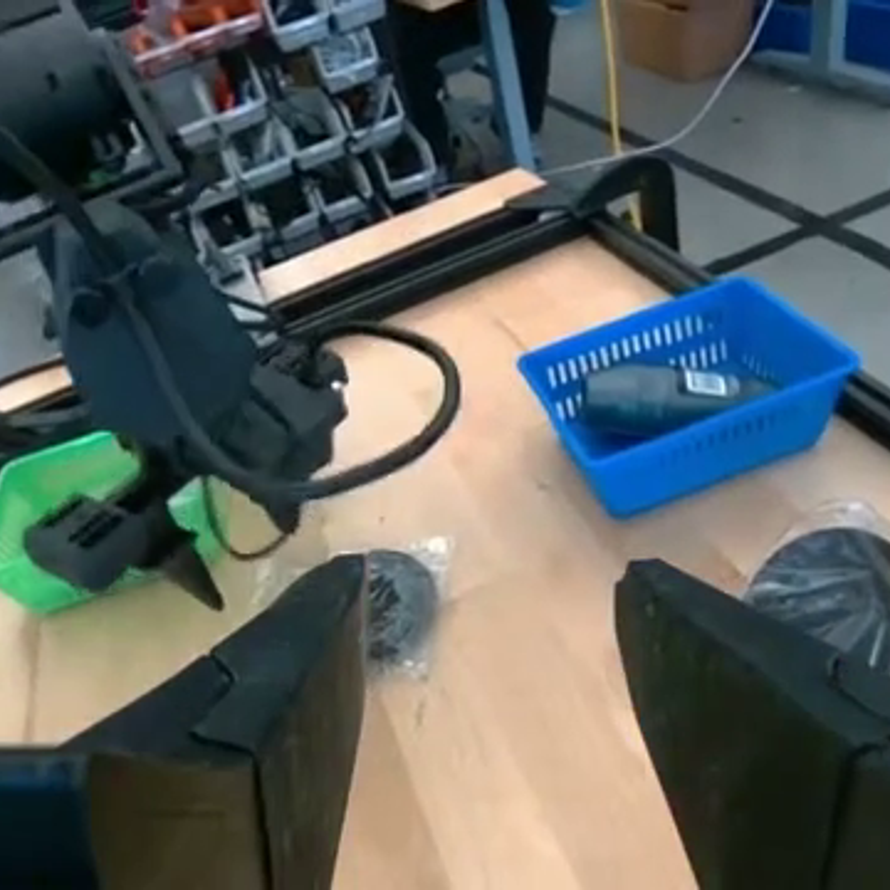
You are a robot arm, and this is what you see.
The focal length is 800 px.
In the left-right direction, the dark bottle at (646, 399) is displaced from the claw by 12.0 cm to the right.
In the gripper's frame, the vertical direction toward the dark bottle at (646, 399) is down.
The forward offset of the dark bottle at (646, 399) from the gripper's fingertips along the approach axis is 33.7 cm.
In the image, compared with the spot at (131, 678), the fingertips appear higher.
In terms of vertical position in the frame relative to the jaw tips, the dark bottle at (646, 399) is further up.
